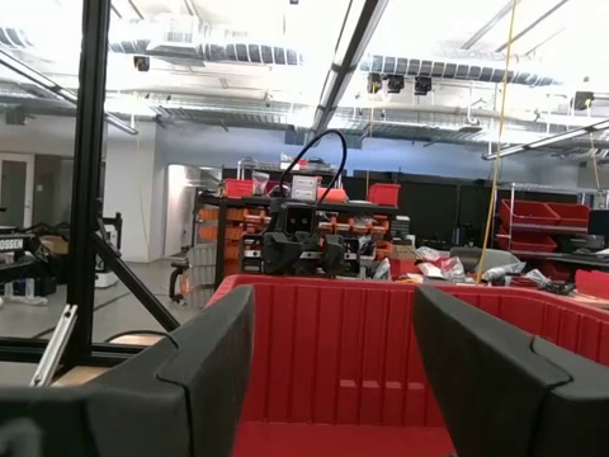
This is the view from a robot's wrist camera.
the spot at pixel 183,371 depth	0.2 ft
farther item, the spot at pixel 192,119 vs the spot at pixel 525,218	The spot at pixel 192,119
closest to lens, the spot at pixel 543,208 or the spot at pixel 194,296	The spot at pixel 194,296
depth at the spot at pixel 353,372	1.8 ft
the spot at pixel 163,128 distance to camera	17.5 ft
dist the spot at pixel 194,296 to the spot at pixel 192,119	10.2 ft
